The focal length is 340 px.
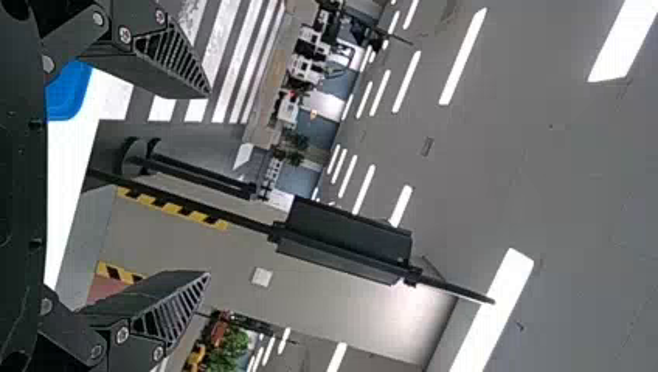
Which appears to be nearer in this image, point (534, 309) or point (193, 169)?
point (534, 309)

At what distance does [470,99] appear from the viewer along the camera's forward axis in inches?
139.26

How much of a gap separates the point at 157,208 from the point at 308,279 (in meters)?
1.156

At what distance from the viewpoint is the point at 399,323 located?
8.334ft

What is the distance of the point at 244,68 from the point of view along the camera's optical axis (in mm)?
4464

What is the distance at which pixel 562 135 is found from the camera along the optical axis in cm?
214.7

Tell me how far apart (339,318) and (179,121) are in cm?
209.6

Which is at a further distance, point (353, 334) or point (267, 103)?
point (267, 103)

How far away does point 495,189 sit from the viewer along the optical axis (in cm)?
263.0

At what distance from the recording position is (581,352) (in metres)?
1.558

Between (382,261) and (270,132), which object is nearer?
(382,261)

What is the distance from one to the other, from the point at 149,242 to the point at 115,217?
277mm

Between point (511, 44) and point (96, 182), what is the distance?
3538 millimetres

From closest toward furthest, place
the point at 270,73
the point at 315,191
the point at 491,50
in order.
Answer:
the point at 491,50
the point at 270,73
the point at 315,191

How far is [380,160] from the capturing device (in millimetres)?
6004

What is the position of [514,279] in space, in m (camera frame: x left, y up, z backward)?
(-1.158, -0.601, -2.095)

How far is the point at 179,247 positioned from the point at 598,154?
2.659 meters

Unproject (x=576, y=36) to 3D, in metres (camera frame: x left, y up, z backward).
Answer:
(-1.730, 1.041, -2.334)

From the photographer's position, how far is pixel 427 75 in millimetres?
5170

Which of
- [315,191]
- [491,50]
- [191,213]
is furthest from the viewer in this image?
[315,191]

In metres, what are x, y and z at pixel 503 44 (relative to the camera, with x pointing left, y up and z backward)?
(-1.707, 1.382, -3.277)

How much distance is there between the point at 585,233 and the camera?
69.14 inches

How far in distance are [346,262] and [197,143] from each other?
253.0 centimetres
